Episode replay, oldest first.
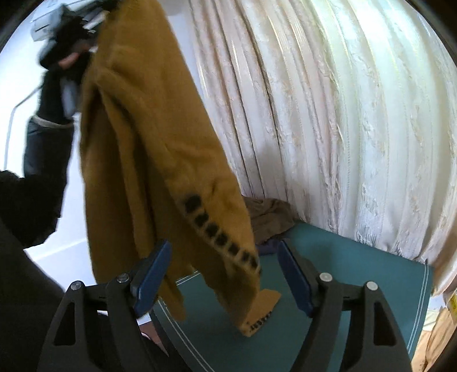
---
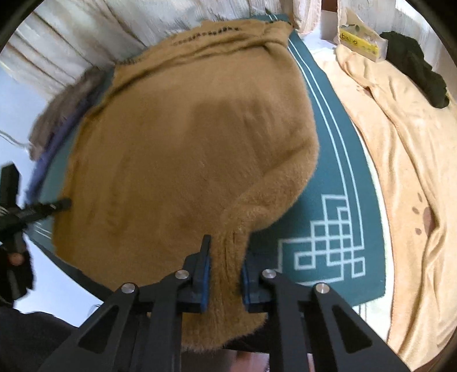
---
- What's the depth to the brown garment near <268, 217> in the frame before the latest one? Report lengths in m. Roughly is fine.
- Roughly 0.69 m.
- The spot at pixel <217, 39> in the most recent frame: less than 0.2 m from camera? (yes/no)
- no
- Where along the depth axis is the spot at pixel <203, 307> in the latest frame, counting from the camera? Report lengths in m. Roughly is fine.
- It's 0.06 m away.
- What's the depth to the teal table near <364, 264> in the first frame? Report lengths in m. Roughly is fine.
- That's 0.39 m.
